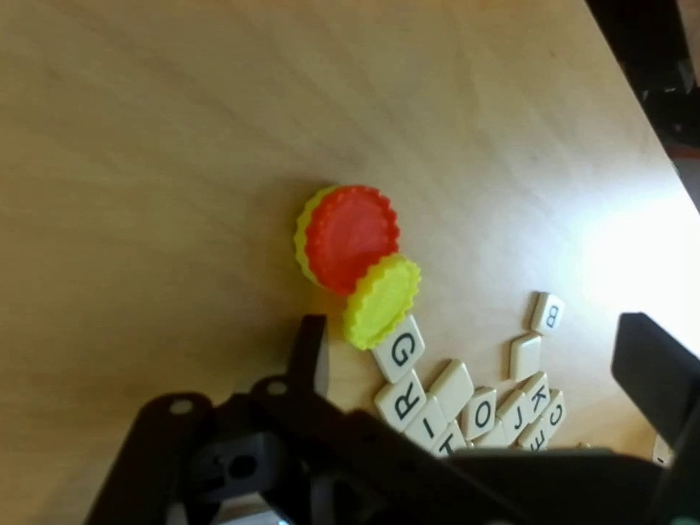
Please verify whether the lens is less than 200 mm from point (676, 316). Yes or no?
=> No
Point (355, 202): more than 200 mm from the lens or not? Yes or no?
=> No
How distant is point (284, 233) from point (402, 411) (millimetres)?
=> The distance is about 80 mm.
What is the distance between the camera and point (475, 308) (millimetres)?
=> It's 211 mm away.
Depth-wise, which is further back, point (402, 411) or point (544, 113)?
=> The farther one is point (544, 113).
